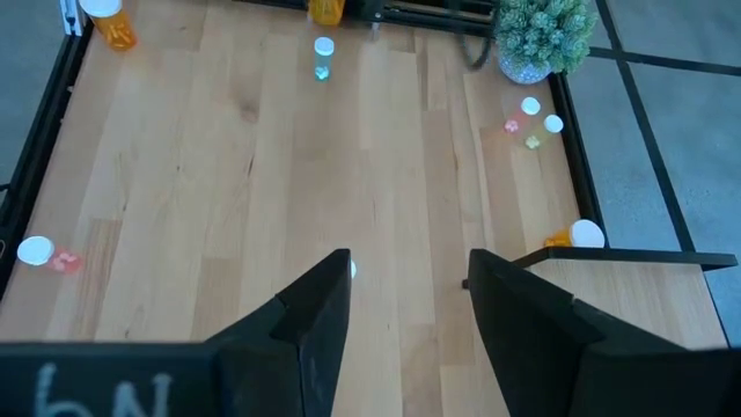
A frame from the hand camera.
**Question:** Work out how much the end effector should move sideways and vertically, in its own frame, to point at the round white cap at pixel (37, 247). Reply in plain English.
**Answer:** The sideways and vertical offset from the gripper's axis to the round white cap at pixel (37, 247) is 33.0 centimetres left and 10.4 centimetres down.

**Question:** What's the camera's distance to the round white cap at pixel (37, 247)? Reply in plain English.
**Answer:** The depth of the round white cap at pixel (37, 247) is 35.5 centimetres.

